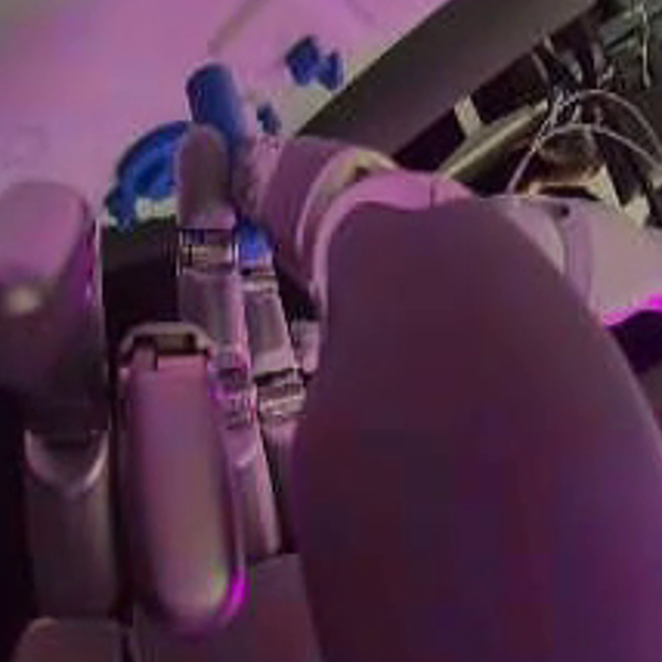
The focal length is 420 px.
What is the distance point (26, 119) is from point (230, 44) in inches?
4.33

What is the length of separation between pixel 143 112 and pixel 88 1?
0.276ft

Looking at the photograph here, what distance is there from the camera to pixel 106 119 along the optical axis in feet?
0.625

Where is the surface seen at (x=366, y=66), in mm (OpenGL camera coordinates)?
(30, 181, -328)

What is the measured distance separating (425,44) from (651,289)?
32.0 centimetres

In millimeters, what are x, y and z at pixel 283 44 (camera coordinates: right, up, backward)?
(-30, 138, -228)

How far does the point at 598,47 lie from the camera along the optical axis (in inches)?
22.90

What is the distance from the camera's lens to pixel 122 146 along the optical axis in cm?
22.0

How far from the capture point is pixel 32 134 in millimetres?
160

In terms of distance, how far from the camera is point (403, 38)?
0.318m

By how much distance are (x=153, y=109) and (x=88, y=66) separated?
60 mm

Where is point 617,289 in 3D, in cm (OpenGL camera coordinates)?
(28.8, 3.1, -36.0)

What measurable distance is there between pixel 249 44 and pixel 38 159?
0.411ft

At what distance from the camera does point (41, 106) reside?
0.150 m

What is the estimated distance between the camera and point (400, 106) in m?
0.487

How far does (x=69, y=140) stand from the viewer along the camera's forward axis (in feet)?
0.599

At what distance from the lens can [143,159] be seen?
0.760ft
